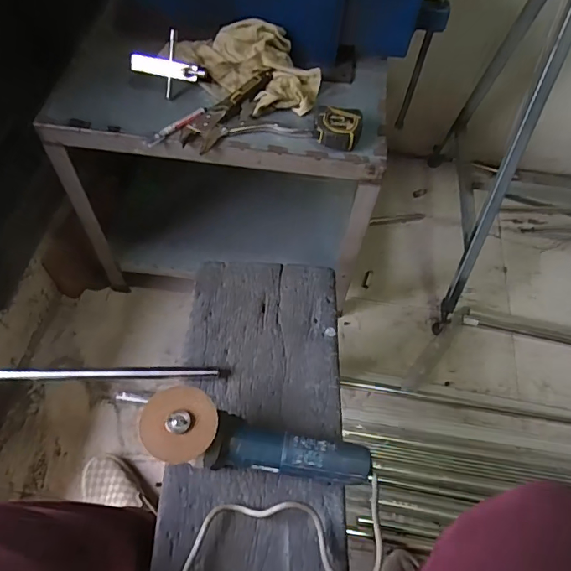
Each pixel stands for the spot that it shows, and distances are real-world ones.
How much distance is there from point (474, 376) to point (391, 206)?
0.570 m

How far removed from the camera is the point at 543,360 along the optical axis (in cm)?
121.3

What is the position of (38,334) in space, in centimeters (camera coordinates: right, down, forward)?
(-62.2, 12.5, 118.1)

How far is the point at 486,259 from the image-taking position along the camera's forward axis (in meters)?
1.396

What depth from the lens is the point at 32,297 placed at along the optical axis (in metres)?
1.115

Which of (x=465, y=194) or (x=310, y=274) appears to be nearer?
(x=310, y=274)

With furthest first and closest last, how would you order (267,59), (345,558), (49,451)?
(49,451), (267,59), (345,558)

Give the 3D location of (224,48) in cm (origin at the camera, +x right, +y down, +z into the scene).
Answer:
(-10.7, -41.5, 82.0)

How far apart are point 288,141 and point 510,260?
88.3 cm

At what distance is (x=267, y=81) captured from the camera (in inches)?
32.86

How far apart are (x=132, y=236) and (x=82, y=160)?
0.238m

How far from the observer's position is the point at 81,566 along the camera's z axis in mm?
687

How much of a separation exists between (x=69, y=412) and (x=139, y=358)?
19.3cm

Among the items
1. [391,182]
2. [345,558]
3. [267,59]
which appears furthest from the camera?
[391,182]

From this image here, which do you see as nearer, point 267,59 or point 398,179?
point 267,59

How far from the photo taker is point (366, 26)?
33.23 inches

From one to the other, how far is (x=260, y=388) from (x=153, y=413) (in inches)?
7.15

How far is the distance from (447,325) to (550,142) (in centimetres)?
74.8

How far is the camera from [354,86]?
0.883m

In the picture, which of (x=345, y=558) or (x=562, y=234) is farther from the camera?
(x=562, y=234)

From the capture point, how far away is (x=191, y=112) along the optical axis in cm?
81.1

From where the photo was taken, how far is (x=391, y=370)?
1.176m

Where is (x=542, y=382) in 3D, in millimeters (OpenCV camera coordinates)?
(642, 243, 1163)
